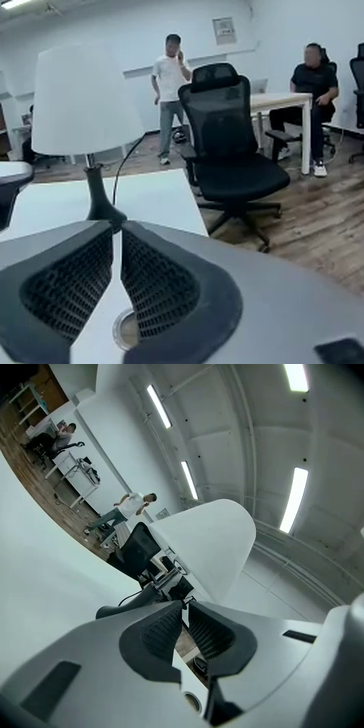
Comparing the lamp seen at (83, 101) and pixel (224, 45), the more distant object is pixel (224, 45).
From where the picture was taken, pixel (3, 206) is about 0.24 metres away.
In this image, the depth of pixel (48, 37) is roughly 2.98 metres.
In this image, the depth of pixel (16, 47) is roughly 2.89 metres.
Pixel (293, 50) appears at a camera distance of 2.97 metres.
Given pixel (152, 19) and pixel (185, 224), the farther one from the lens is pixel (152, 19).
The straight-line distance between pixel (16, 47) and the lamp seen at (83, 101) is 5.05 metres.
